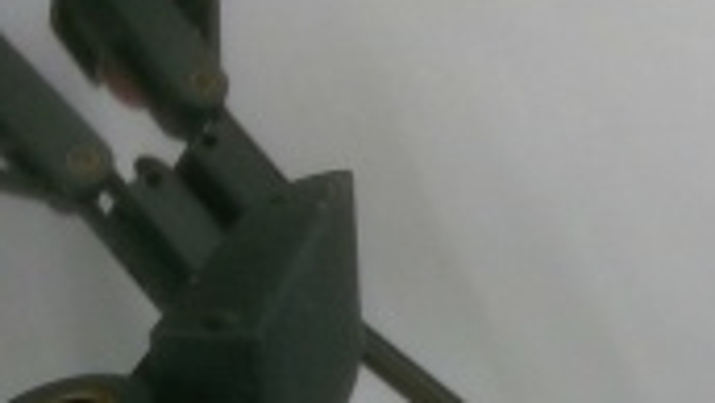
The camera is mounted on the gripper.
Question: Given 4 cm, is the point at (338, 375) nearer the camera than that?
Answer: nope

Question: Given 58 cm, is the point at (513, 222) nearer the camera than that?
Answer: yep

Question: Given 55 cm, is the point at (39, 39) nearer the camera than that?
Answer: yep

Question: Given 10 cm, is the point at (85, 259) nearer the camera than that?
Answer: nope

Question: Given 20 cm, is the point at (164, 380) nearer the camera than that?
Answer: yep

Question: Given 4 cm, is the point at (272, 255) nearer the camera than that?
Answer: nope

